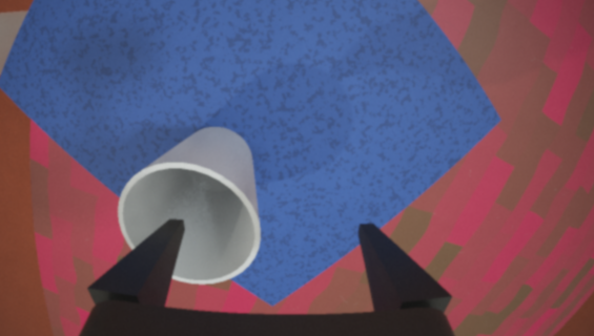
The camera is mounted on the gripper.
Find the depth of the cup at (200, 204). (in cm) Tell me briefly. Its depth is about 24.5 cm.
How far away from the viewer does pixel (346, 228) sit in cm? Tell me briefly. Around 28.9 cm.
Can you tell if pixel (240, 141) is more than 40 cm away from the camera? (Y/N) N
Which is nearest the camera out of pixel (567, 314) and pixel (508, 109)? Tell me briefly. Pixel (508, 109).
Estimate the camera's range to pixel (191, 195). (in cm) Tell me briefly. Its depth is about 24.6 cm.
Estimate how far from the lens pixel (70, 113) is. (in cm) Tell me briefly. About 23.2 cm.
